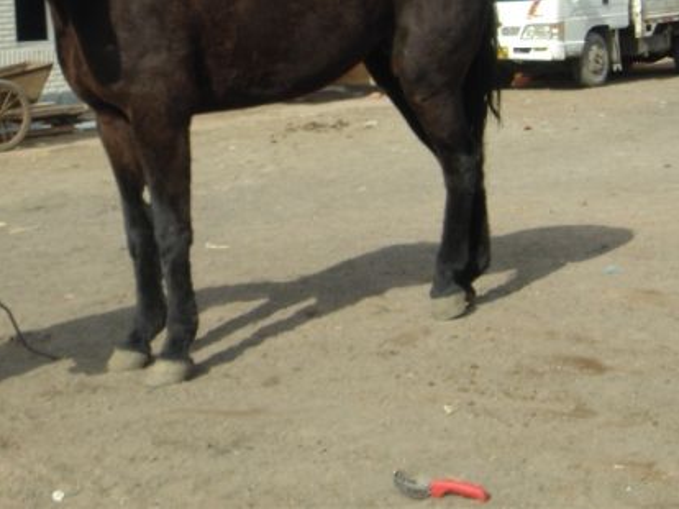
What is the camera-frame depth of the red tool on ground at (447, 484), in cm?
322.3
